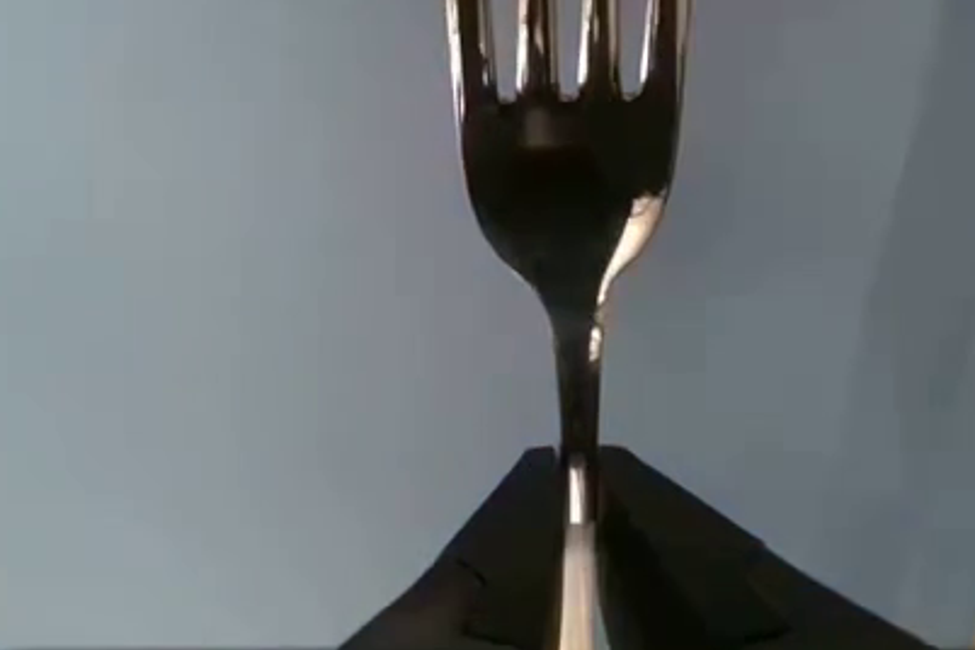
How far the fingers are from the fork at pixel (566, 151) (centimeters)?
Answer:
about 4.5 centimeters
